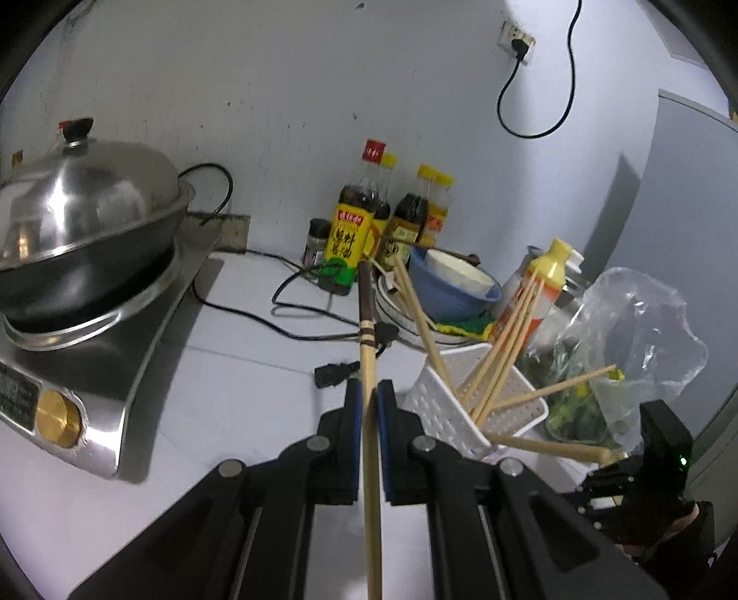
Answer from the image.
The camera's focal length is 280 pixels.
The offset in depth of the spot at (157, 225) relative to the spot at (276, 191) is -28.1 centimetres.
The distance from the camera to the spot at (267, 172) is 44.7 centimetres.
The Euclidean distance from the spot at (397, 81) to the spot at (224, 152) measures 33.9 centimetres.
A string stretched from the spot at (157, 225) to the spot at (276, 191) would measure 31.9 centimetres.
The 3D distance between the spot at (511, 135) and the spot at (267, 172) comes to 52.4 centimetres.
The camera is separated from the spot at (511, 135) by 47.4 centimetres.
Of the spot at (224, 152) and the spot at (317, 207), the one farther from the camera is the spot at (317, 207).
